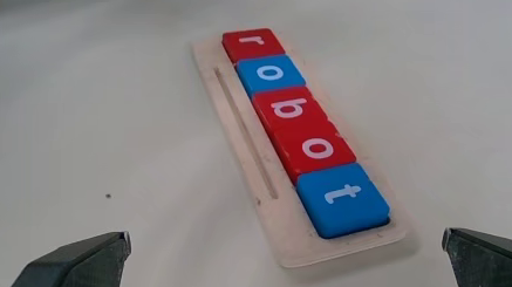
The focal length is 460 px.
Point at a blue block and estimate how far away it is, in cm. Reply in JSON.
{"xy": [342, 202], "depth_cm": 19.6}
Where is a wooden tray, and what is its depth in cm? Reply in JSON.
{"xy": [295, 243], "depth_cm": 19.0}
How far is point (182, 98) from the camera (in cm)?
25.0
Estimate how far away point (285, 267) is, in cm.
18.3
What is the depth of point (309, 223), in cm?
19.6
